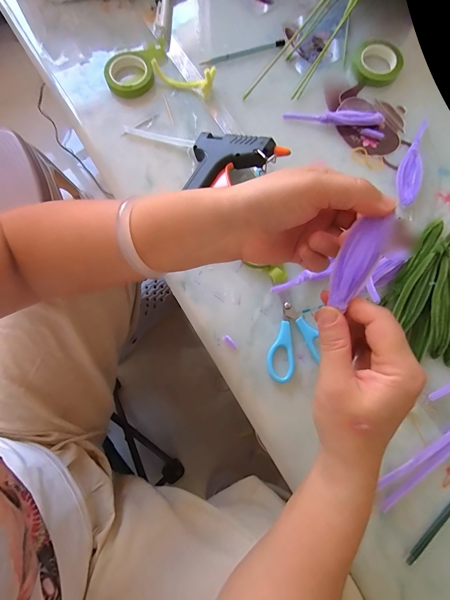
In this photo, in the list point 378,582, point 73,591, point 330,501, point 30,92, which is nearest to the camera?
point 330,501

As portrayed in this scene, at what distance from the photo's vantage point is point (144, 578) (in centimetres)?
31.4

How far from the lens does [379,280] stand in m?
0.329

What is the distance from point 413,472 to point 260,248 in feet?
0.895

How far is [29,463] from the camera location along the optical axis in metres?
0.349

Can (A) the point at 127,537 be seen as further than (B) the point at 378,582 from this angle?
Yes

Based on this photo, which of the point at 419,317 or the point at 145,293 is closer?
the point at 419,317

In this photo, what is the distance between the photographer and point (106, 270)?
0.812 ft

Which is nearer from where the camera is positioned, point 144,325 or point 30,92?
point 144,325

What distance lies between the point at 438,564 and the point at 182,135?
21.09 inches

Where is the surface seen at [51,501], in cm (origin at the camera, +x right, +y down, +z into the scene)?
(-19.9, 23.1, 33.6)

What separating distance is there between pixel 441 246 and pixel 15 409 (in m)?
0.549

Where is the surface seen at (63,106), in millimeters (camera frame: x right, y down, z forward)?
(-501, -600, 907)

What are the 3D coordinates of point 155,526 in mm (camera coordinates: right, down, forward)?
(-87, 285, 367)

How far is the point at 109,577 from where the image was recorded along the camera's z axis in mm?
332

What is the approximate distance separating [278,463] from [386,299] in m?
0.215

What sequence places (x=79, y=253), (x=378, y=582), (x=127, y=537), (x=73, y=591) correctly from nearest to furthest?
1. (x=79, y=253)
2. (x=378, y=582)
3. (x=73, y=591)
4. (x=127, y=537)

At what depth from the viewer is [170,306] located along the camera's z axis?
73.2 centimetres

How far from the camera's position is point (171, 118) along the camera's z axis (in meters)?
0.381

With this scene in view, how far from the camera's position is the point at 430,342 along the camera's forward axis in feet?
1.038

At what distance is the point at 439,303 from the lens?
1.060ft

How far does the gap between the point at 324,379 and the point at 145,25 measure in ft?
1.840

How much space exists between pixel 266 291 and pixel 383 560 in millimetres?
289
